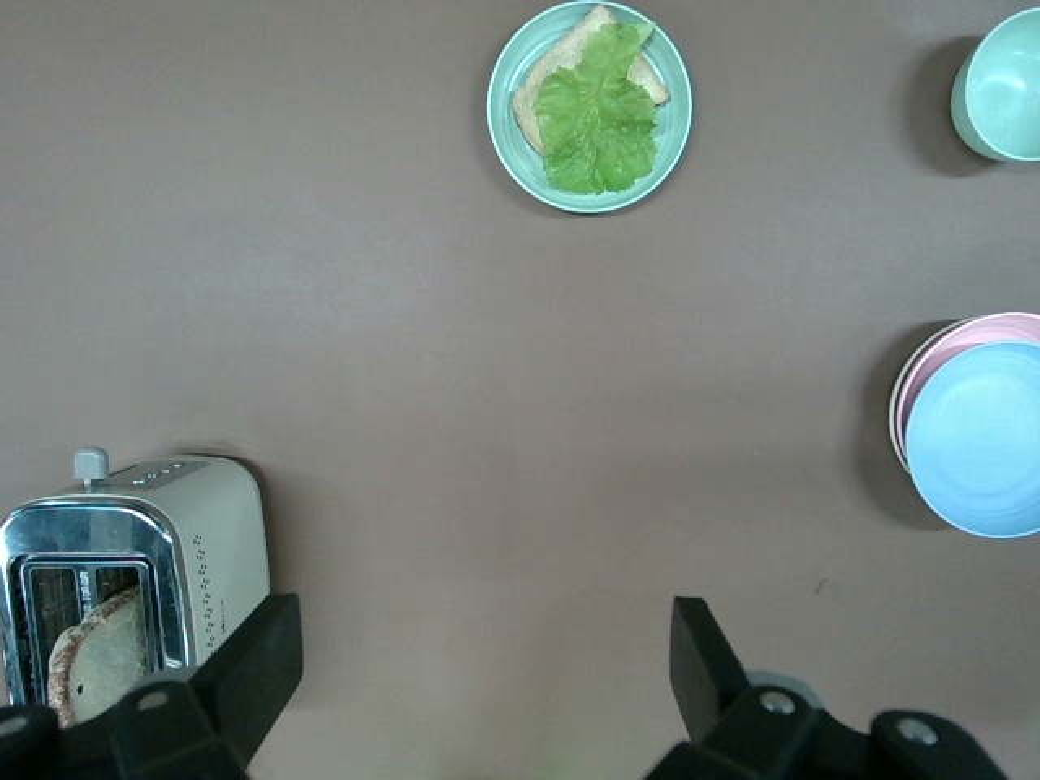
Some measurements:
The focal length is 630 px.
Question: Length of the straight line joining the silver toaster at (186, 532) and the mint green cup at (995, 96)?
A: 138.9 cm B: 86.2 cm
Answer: B

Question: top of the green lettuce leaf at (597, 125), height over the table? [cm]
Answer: 2.3 cm.

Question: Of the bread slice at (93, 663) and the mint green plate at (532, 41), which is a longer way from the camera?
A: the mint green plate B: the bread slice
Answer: A

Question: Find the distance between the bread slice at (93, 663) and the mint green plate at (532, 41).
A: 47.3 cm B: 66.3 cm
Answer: B

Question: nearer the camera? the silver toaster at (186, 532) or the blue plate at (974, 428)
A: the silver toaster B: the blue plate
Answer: A

